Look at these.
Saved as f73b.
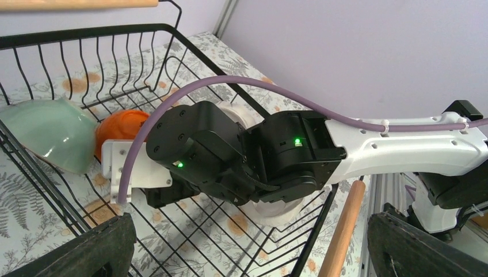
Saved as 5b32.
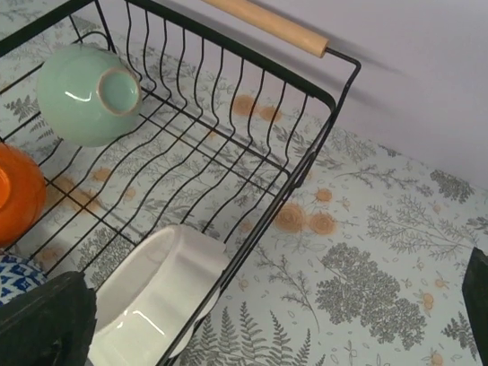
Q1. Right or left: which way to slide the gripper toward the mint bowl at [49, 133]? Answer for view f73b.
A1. left

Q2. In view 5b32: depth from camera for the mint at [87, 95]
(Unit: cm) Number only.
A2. 40.3

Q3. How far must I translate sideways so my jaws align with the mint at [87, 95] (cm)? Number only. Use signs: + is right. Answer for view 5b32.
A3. -20.2

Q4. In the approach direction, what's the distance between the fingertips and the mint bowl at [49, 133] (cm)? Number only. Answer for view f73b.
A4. 19.0

